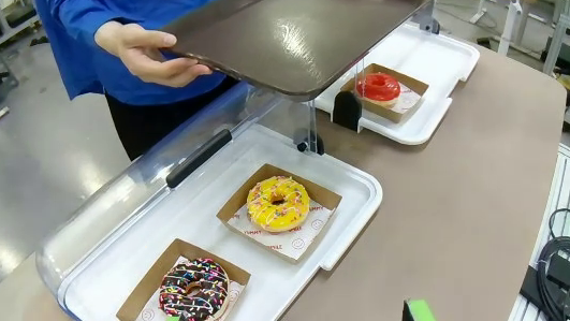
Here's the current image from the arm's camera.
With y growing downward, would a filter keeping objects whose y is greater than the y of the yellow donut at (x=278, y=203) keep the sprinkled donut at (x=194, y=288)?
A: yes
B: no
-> A
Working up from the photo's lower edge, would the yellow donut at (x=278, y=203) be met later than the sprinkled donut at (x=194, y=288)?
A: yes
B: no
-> A
